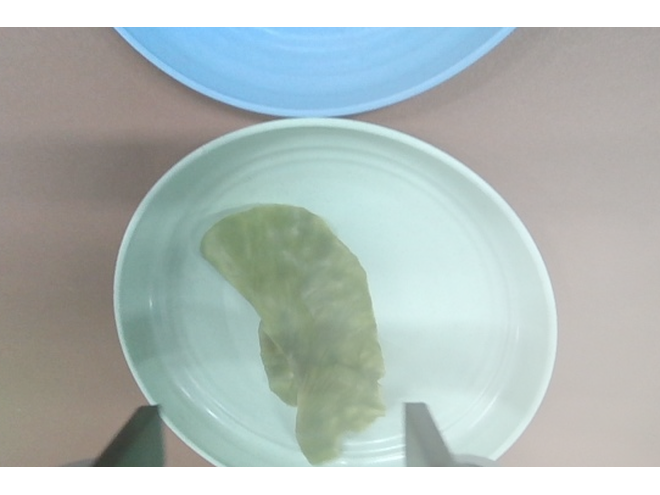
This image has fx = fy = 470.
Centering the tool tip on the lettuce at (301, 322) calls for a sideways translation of 0.5 cm right.
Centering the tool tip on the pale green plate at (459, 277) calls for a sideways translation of 7.4 cm right.
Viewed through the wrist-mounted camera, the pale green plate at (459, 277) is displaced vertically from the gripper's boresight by 4.0 cm up.
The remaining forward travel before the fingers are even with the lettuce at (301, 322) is 5.0 cm.
